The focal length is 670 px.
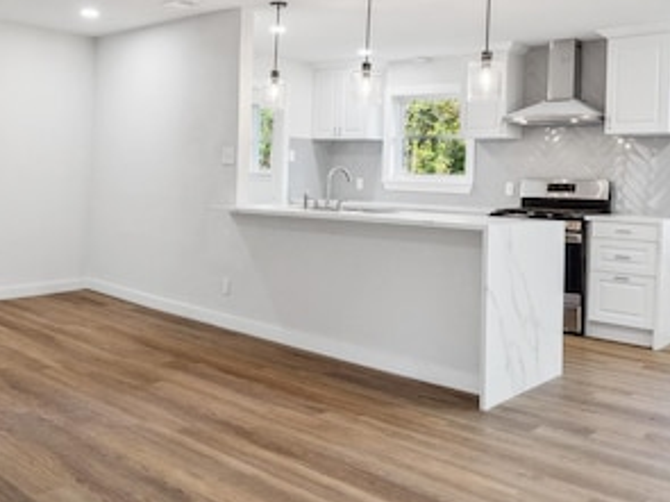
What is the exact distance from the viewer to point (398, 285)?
433cm

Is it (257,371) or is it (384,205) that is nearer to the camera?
(257,371)

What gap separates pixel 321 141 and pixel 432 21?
2999 millimetres

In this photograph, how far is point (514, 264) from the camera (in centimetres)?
399

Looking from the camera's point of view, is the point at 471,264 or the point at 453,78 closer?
the point at 471,264

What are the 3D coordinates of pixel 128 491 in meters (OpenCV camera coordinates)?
(-0.80, 0.91, 2.65)

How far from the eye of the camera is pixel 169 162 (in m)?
5.66

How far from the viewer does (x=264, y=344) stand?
4.96 m

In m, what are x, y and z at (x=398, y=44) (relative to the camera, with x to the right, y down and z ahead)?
(0.61, -2.02, 6.45)

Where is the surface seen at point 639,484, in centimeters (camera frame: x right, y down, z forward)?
(123, 94, 302)

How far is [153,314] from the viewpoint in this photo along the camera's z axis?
5.68 m

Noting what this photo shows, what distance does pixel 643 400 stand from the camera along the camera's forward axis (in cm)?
416

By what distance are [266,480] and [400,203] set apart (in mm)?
5048

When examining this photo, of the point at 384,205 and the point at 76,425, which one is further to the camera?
the point at 384,205

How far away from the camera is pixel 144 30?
230 inches

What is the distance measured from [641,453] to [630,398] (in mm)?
875

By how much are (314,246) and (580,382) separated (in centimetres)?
188

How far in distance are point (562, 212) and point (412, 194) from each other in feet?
5.91

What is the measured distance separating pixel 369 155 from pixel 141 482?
18.8ft

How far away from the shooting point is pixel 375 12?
5158 millimetres

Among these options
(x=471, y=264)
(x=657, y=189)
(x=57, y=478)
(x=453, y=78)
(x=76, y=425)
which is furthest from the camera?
(x=453, y=78)

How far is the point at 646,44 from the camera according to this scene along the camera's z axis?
5.55 metres

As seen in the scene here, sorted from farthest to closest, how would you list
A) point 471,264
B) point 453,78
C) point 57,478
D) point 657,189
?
point 453,78 > point 657,189 > point 471,264 > point 57,478
